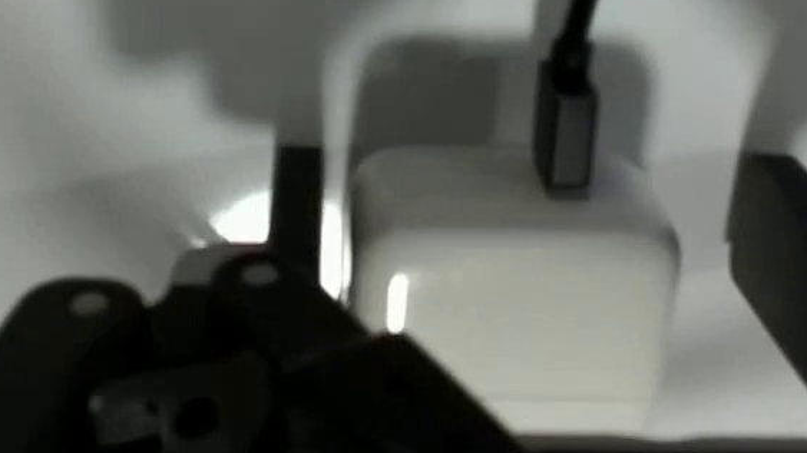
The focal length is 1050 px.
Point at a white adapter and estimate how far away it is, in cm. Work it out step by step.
Position in the image: (523, 281)
Endpoints: (351, 287), (673, 294)
Span in pixels = sqrt((673 - 351)**2 + (294 - 287)**2) = 322 px
Real span ~ 4.2 cm
Distance from the camera = focal length * real span / span in pixels = 1050 * 4.2 / 322 = 13.7 cm
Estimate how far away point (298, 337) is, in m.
0.109
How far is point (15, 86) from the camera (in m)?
0.163
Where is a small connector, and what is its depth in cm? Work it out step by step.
Position in the image: (561, 95)
Endpoints: (565, 56), (565, 197)
Span in pixels = 197 - 56 = 141 px
Real span ~ 1.9 cm
Distance from the camera = focal length * real span / span in pixels = 1050 * 1.9 / 141 = 14.1 cm
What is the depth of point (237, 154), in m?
0.167
